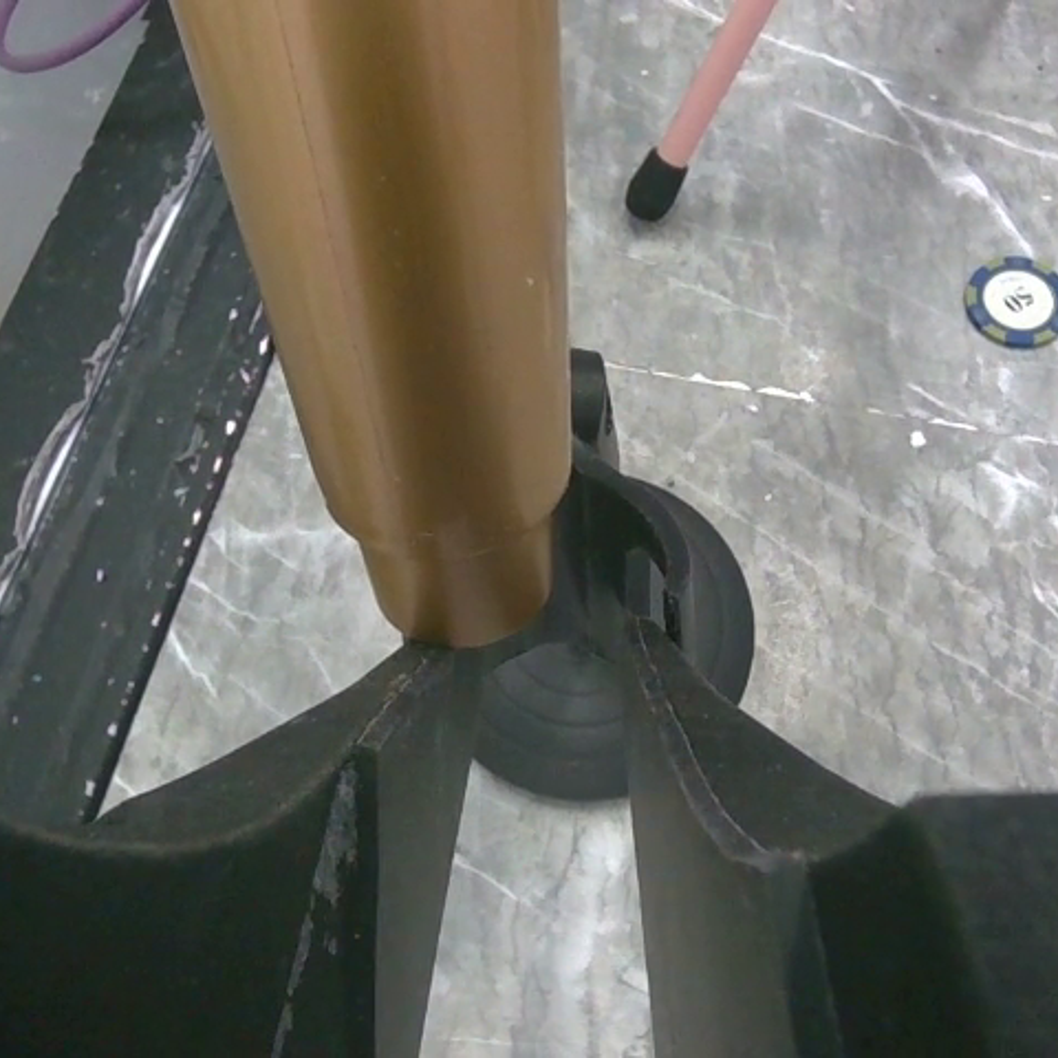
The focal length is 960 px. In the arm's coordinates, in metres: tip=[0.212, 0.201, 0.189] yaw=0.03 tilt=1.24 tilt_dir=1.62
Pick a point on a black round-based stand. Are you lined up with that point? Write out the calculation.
Black round-based stand: pixel (554, 706)
Spot straight below the gripper: (538, 644)
Error right in the picture ≈ -0.014 m
Error up in the picture ≈ 0.021 m (measured parallel to the ground, though from here the point appears below the landing spot)
Picture right, in the arm's axes = (cos(yaw), sin(yaw)) = (cos(0.03), sin(0.03)) = (1.000, 0.030)
Picture up, in the arm's axes = (-sin(yaw), cos(yaw)) = (-0.030, 1.000)
Move = error right · picture right + error up · picture up = -0.014 · (1.000, 0.030) + 0.021 · (-0.030, 1.000) = (-0.015, 0.021) m
New position = tip + move = (0.212, 0.201) + (-0.015, 0.021) = (0.197, 0.222) m
Distance to move = √((-0.015)² + 0.021²) = 0.026 m
Lined up (within 0.02 m)? 0.026 ≥ 0.02, so no
